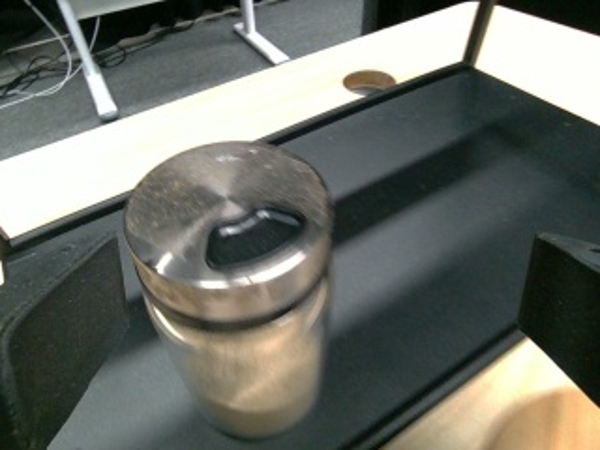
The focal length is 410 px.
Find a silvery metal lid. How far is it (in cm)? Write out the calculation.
Location: (227, 210)
Opposite edges: (126, 233), (329, 233)
Size in the image = 329 - 126 = 203 px
Real size ≈ 4.9 cm
Depth = focal length × real size / size in the image = 410 × 4.9 / 203 = 9.9 cm
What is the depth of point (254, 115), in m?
0.357
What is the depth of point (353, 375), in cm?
18.2
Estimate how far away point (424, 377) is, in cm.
18.0
